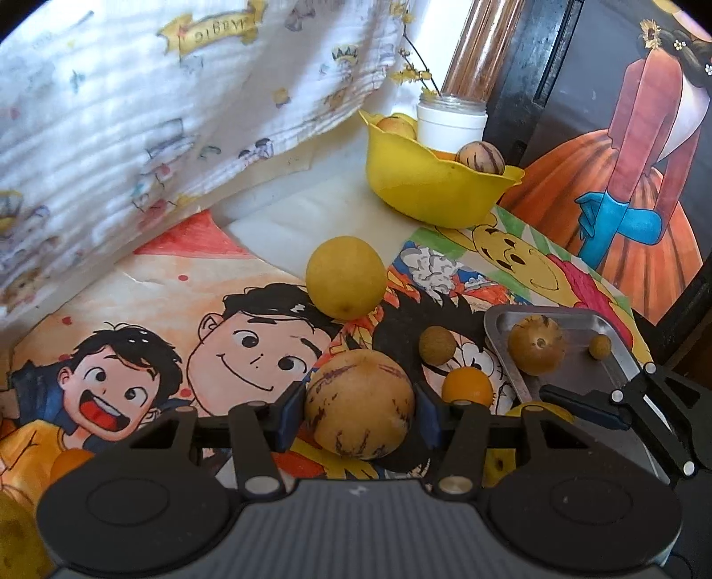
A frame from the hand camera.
What's the z-distance of the metal tray from the camera in inches? Answer: Close to 10.8 in.
Find a small brown fruit. Give the pixel, then the depth in inches. Answer: (437, 345), 8.5 in
Checking: how far is the yellow bowl at pixel (427, 187) from the spot at pixel (468, 325) in inches? Answer: ~6.2 in
Give a pixel on a small orange, and its distance along the optical axis in inches. Answer: (467, 385), 7.4 in
